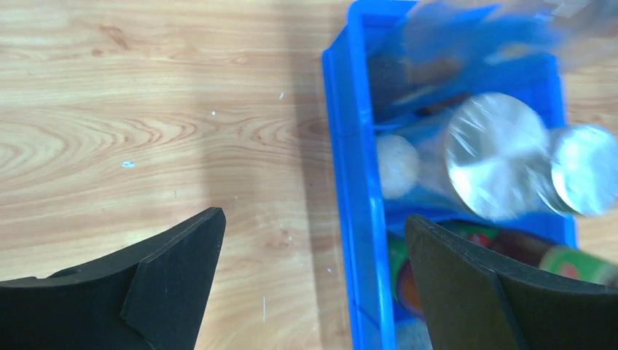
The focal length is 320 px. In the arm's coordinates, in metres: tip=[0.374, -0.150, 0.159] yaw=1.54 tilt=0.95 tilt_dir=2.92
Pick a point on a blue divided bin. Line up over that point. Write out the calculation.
Blue divided bin: pixel (367, 218)
Where the gripper would land: (272, 204)
Error right in the image ≈ 0.063 m
Error up in the image ≈ -0.007 m
Image right, in the arm's axes = (cos(yaw), sin(yaw)) = (cos(1.54), sin(1.54)) = (0.031, 1.000)
Image up, in the arm's axes = (-sin(yaw), cos(yaw)) = (-1.000, 0.031)
Move = error right × image right + error up × image up = 0.063 × (0.031, 1.000) + (-0.007) × (-1.000, 0.031) = (0.009, 0.063) m
Goal = tip + move = (0.374, -0.150) + (0.009, 0.063) = (0.383, -0.087) m
Distance to move = √(0.009² + 0.063²) = 0.064 m
Already lined up (within 0.02 m)? 0.064 ≥ 0.02, so no
